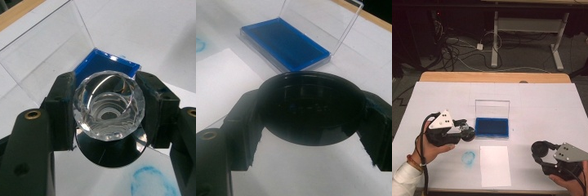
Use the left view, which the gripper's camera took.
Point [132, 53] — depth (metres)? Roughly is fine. Maybe 0.31 metres.
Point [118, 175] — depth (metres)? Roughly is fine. Maybe 0.20 metres.
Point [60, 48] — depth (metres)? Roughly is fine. Maybe 0.26 metres.
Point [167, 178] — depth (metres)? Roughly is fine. Maybe 0.19 metres.
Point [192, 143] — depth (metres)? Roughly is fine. Maybe 0.07 metres.
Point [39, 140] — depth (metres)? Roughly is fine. Maybe 0.06 metres.
